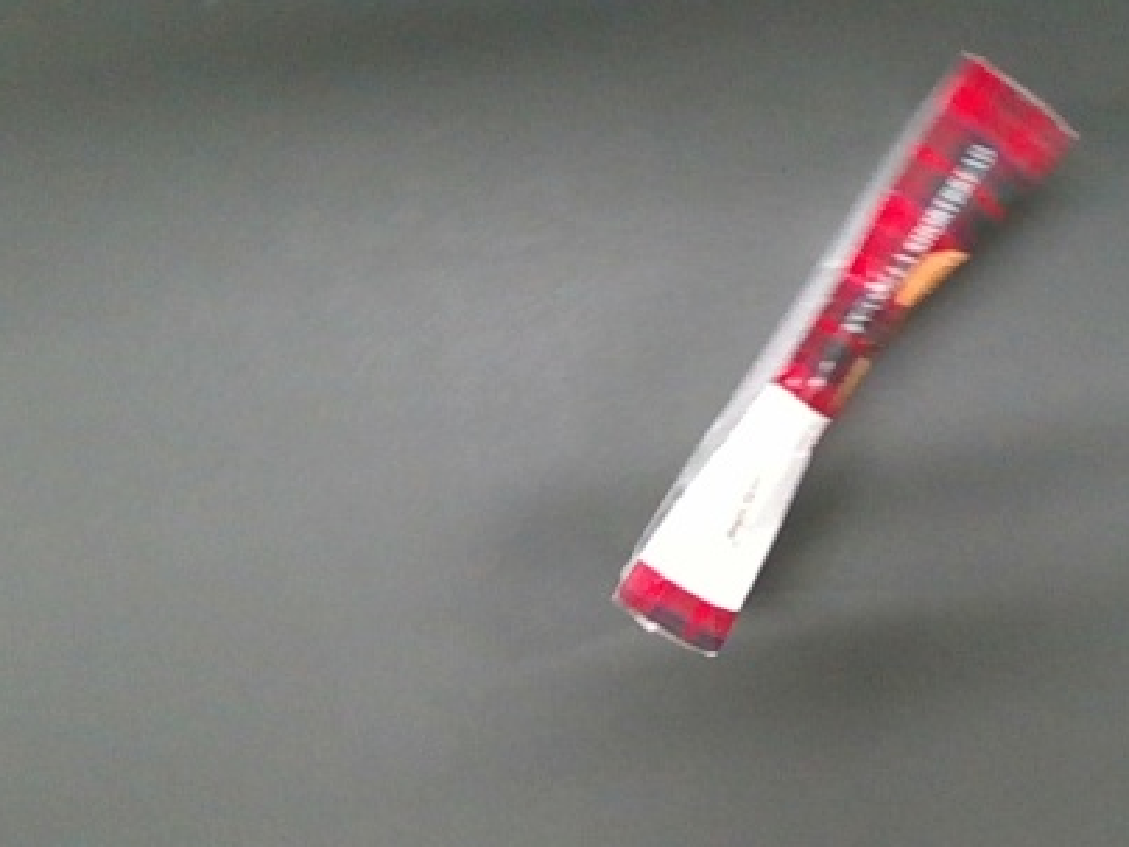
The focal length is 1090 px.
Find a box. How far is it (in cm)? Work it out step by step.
Location: (839, 362)
Opposite edges: (644, 628), (1022, 87)
Apparent span = √((1022 - 644)² + (628 - 87)²) = 660 px
Actual span ≈ 21.2 cm
Distance = focal length · actual span / apparent span = 1090 · 21.2 / 660 = 35.0 cm
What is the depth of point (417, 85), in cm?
42.8
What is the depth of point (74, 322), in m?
0.44
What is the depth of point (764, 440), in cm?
35.7
